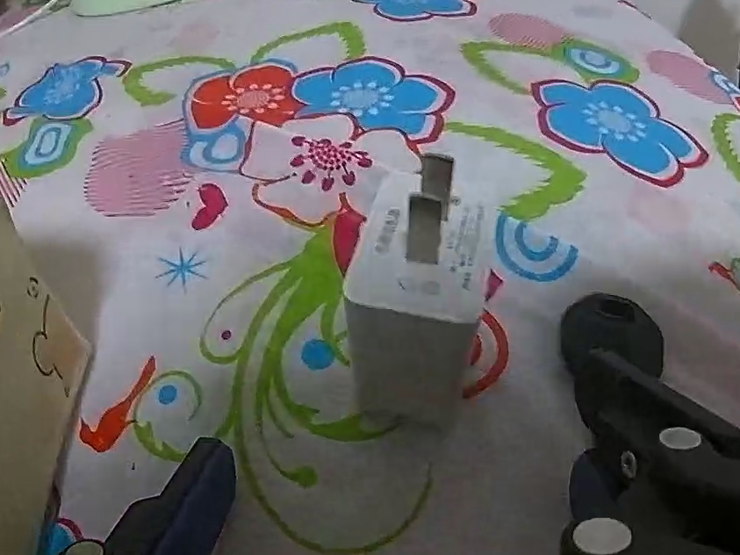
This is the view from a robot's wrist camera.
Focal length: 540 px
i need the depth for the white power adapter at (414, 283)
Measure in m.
0.101 m
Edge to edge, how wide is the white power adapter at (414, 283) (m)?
0.026 m
